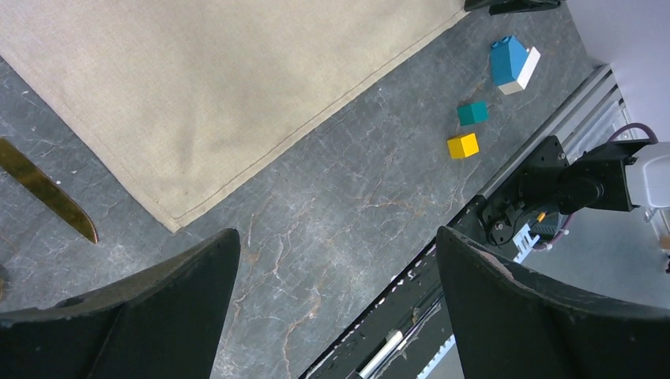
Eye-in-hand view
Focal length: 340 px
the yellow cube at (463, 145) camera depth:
16.8 inches
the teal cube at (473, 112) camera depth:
17.2 inches
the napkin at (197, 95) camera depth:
12.6 inches
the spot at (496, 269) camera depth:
3.7 inches
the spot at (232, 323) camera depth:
13.3 inches
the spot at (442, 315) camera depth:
17.5 inches
